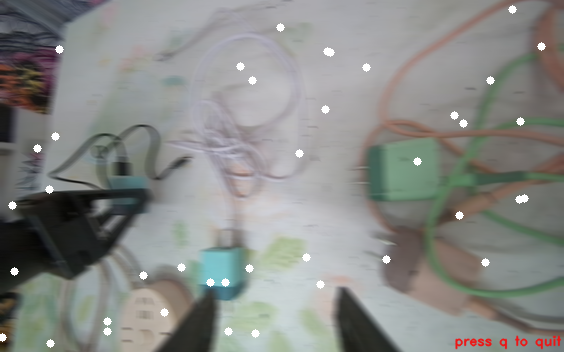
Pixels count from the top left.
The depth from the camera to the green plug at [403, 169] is 139 millimeters.
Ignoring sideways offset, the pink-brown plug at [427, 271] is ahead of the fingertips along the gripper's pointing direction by 30 millimeters.
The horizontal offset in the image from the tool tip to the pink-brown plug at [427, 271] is 99 millimeters right.
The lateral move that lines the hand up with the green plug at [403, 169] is 88 millimeters right.
